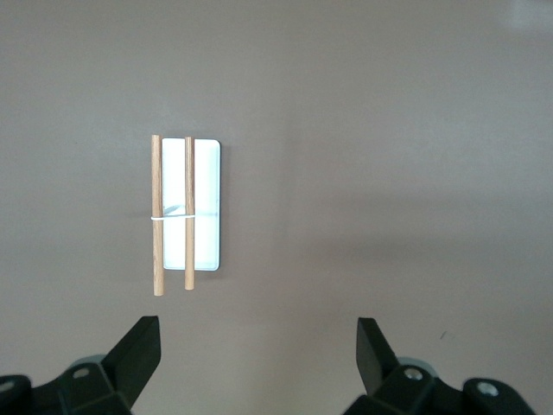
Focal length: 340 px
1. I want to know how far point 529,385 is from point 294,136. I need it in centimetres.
69.4 centimetres.
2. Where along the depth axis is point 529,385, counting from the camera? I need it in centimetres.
68.1 centimetres.
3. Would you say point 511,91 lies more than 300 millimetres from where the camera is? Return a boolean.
True
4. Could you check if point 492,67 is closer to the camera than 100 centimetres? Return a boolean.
True
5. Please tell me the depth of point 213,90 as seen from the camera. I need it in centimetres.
59.4 centimetres.
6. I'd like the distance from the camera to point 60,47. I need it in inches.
22.8 inches.
